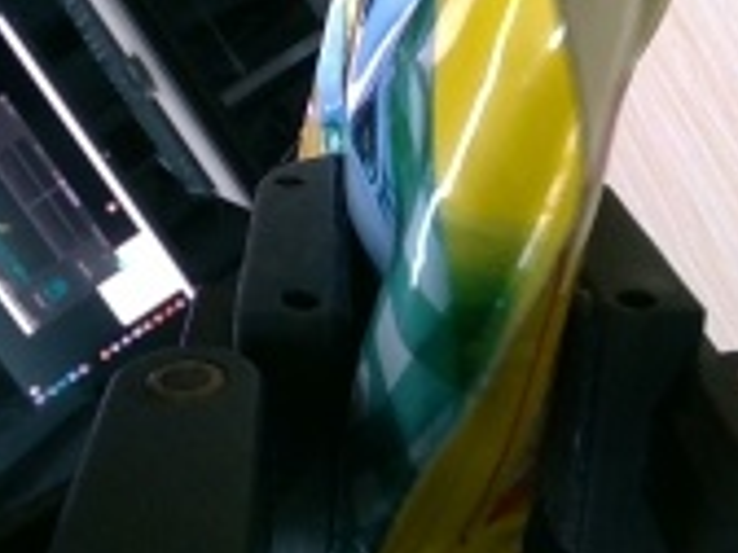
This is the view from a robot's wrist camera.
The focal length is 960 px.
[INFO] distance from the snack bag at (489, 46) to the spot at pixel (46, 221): 1.782 m.
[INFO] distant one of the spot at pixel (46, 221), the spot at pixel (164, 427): The spot at pixel (46, 221).
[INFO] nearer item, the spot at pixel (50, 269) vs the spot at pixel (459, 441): The spot at pixel (459, 441).
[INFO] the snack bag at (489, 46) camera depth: 0.070 m.
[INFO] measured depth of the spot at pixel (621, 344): 0.080 m.
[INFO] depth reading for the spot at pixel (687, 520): 0.077 m.
